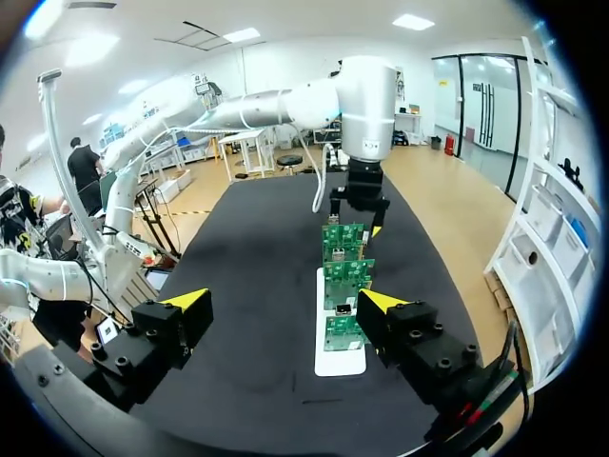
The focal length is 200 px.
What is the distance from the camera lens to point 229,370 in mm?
253

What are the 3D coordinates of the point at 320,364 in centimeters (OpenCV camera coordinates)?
(4.5, 22.1, 25.3)

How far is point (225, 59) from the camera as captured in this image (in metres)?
3.09

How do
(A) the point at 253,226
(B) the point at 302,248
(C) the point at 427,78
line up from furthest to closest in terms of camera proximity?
(C) the point at 427,78 > (A) the point at 253,226 > (B) the point at 302,248

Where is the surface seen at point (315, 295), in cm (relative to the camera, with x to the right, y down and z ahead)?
(4.6, 14.2, 36.9)

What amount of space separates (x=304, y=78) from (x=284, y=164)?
2529mm

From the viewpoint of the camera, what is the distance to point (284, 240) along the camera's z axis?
1.695 ft

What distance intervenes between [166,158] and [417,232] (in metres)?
5.17

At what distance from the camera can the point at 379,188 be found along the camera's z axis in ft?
1.16

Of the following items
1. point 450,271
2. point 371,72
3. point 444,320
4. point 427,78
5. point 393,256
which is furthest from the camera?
point 427,78

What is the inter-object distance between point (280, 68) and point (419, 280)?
4368 mm

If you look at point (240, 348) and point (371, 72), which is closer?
point (371, 72)

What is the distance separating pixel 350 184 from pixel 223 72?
15.002ft

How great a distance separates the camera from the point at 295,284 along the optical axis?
398mm

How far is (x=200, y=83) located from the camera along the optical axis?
3393mm

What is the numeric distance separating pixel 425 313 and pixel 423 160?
367.3 centimetres

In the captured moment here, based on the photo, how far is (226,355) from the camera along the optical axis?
0.28 m

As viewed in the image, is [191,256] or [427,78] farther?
[427,78]

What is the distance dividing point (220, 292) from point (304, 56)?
438.8 centimetres

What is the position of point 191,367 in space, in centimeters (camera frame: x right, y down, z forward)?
(-17.5, 25.6, 25.1)

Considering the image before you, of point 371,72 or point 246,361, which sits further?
point 246,361

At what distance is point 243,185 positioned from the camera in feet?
2.76

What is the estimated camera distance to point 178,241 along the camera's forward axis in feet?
6.09
